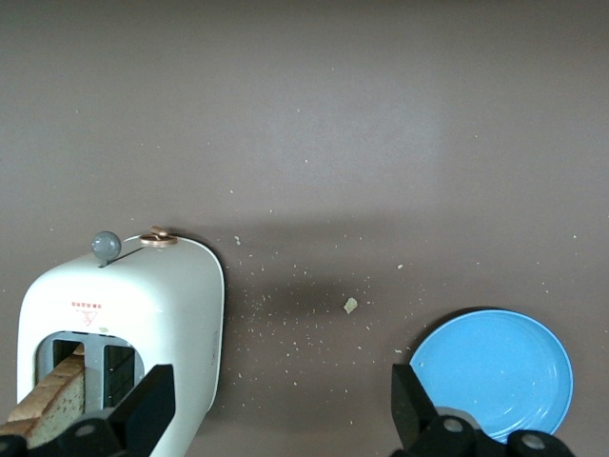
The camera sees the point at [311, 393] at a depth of 46.5 centimeters.
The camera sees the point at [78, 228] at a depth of 44.1 centimeters.
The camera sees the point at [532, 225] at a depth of 42.6 centimeters.
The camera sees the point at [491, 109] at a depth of 40.9 centimeters.
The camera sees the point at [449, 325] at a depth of 43.7 centimeters.
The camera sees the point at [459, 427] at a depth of 10.2 centimeters.
